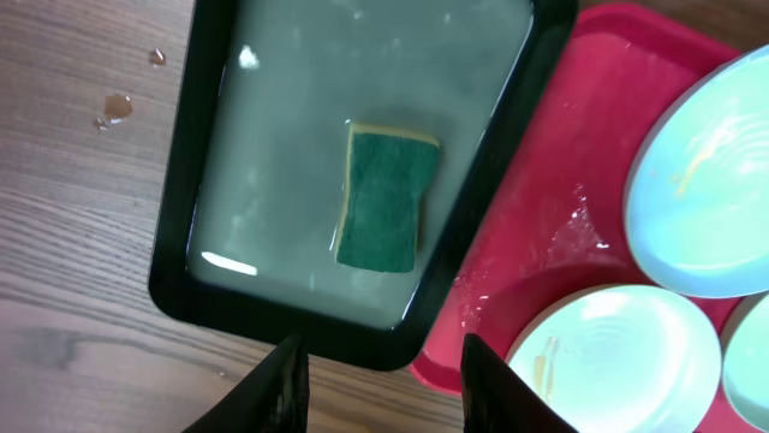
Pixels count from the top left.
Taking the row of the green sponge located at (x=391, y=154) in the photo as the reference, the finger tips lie below it.
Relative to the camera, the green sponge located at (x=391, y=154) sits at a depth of 232 millimetres.
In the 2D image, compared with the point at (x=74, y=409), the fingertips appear higher.
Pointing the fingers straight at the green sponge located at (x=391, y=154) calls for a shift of 4 millimetres to the right and 4 millimetres up.
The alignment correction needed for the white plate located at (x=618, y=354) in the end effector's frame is 194 millimetres to the right and 170 millimetres down.
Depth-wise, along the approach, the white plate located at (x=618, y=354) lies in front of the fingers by 168 millimetres.
